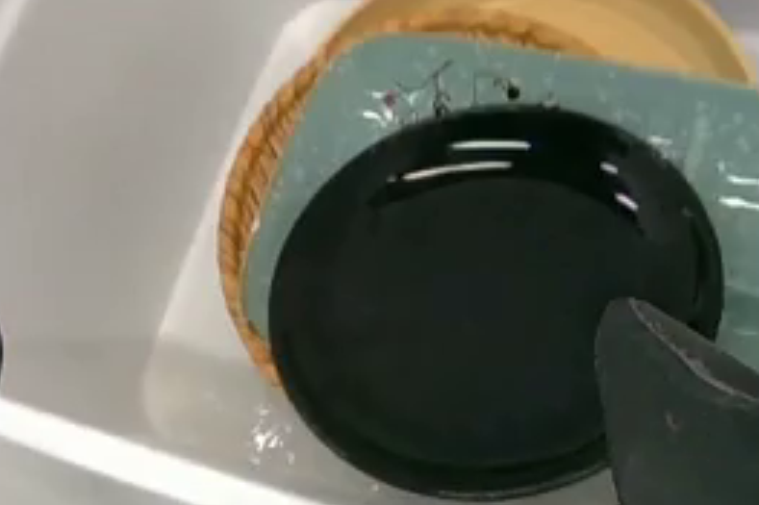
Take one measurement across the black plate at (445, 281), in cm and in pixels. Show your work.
Real span ~ 14.5 cm
Edges: (349, 460), (625, 133)
Apparent span = sqrt((625 - 349)**2 + (460 - 133)**2) = 428 px
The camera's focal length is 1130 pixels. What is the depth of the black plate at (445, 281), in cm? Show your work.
Distance = focal length * real span / apparent span = 1130 * 14.5 / 428 = 38.3 cm
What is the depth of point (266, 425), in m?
0.488
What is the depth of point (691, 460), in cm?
11.1
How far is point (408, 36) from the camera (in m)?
0.439
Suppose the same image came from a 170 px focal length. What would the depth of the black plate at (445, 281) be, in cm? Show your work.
Distance = focal length * real span / apparent span = 170 * 14.5 / 428 = 5.8 cm
